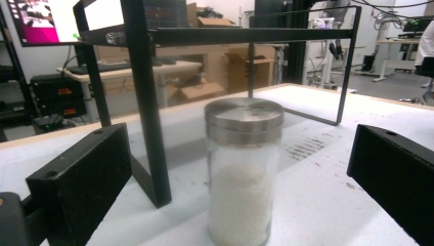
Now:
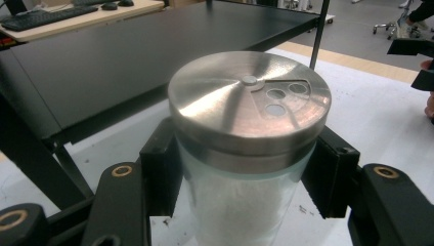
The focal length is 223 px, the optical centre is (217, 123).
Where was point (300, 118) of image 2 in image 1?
moved
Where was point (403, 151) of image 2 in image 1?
out of view
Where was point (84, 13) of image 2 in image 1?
hidden
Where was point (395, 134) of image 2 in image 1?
out of view
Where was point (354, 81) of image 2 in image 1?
[388, 109]
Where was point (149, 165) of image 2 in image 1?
on the gripper
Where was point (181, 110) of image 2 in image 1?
moved
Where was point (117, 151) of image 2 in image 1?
hidden
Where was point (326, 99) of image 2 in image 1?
moved
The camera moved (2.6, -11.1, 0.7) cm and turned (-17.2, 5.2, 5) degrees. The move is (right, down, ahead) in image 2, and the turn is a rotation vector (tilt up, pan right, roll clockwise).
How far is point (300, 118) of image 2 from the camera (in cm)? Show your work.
Match in image 1: it moved, so can't triangulate
Estimated depth ≈ 5.0 cm
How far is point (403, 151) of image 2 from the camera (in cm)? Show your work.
Match in image 1: out of view, so can't triangulate
Estimated depth ≈ 29.7 cm
